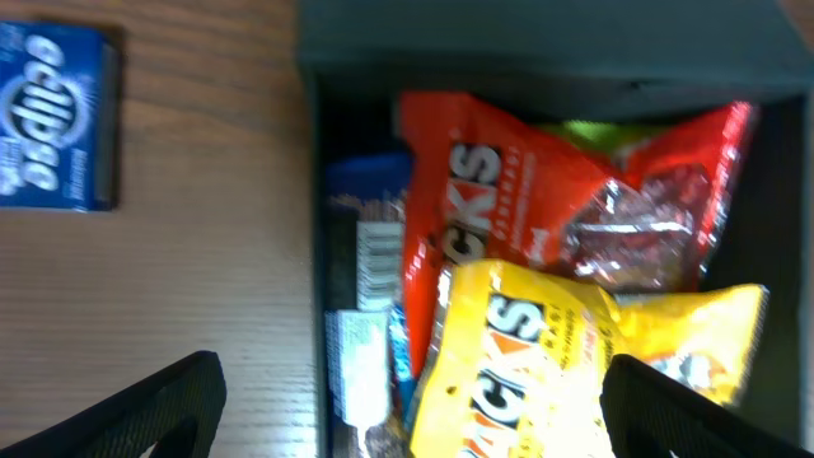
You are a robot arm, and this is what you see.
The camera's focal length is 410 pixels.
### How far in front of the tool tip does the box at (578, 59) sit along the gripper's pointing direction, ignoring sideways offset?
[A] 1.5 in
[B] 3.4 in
[B] 3.4 in

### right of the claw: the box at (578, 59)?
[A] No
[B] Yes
[B] Yes

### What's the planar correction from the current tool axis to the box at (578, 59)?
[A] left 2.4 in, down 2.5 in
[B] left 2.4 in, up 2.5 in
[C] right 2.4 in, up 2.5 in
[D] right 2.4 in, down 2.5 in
[C] right 2.4 in, up 2.5 in

